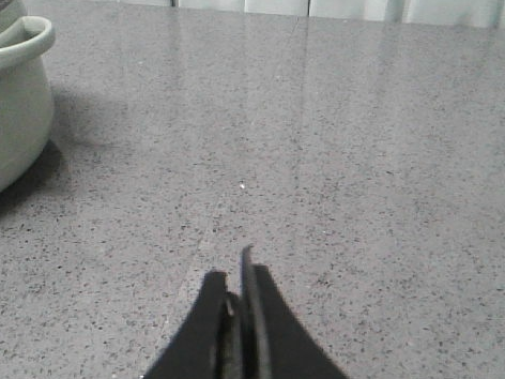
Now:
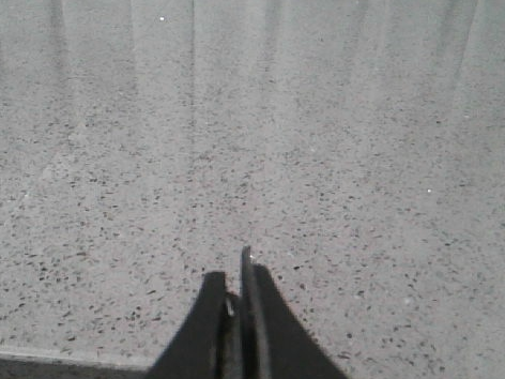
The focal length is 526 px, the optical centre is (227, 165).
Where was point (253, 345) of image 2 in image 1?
on the gripper
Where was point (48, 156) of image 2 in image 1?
[182, 270]
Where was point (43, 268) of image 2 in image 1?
out of view
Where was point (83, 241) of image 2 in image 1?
out of view
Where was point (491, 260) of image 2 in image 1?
out of view
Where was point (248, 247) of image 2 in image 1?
out of view
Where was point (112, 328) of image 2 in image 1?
out of view
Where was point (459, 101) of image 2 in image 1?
out of view
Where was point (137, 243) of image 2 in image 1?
out of view
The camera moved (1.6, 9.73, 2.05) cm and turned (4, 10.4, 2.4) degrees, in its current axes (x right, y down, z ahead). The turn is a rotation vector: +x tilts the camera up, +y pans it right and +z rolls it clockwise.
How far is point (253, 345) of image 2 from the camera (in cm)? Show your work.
Match in image 1: it moves with the camera, so can't triangulate
Depth ≈ 8.7 cm
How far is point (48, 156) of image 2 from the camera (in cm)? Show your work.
Match in image 1: (182, 270)
Lens distortion: small
Corrected for the turn = (182, 270) rotated by (-4, -10.4, -2.4) degrees = (87, 317)
Parallax in y = 317 − 156 = 161 px
Pixels from centre = 317 − 165 = 152 px
Depth = (focal length × move down − pixels from centre × move ahead) / parallax = (526 × 9.73 − 152 × 2.05) / 161 = (5117.98 − 311.6) / 161 = 4806.38 / 161 = 29.9 cm
